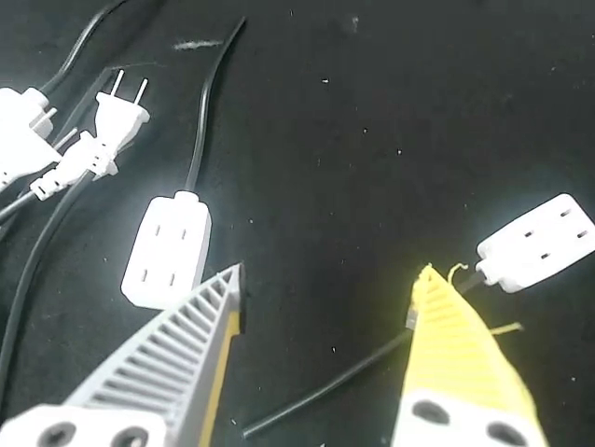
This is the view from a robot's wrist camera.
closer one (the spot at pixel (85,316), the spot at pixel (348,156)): The spot at pixel (85,316).
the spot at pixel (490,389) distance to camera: 3.1 inches.
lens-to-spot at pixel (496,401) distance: 3.0 inches.
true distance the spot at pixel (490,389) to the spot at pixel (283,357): 5.0 inches.
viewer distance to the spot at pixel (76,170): 8.1 inches.
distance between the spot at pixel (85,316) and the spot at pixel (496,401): 7.0 inches.
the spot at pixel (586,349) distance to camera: 8.0 inches.
